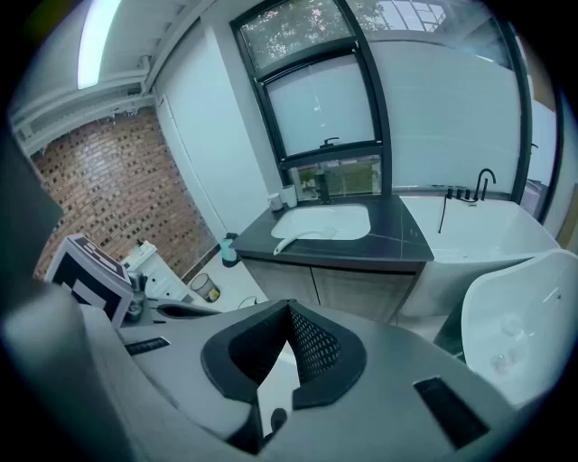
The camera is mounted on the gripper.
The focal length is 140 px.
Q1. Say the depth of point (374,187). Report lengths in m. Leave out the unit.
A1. 1.34

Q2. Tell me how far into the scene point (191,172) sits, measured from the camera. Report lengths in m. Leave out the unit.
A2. 1.81

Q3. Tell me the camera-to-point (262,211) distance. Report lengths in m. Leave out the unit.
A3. 1.59

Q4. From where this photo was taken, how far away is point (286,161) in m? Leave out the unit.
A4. 1.41

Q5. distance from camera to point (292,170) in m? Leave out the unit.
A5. 1.57

